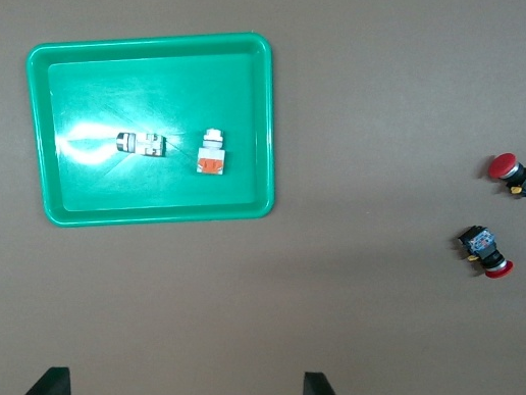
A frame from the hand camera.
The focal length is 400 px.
Question: Would a ruler show the green tray as wider than 10 cm?
Answer: Yep.

Question: How far does the camera sit from the green tray, in cm?
Answer: About 56.7 cm from the camera.

